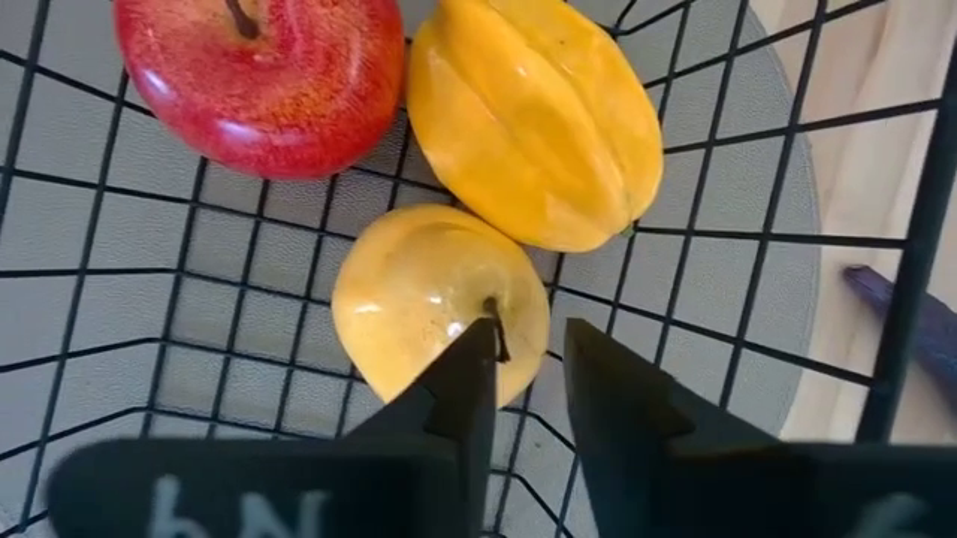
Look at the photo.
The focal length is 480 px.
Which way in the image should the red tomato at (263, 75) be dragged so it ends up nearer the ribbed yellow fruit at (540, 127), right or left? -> Right
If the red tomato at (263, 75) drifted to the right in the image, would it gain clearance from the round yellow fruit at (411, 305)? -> No
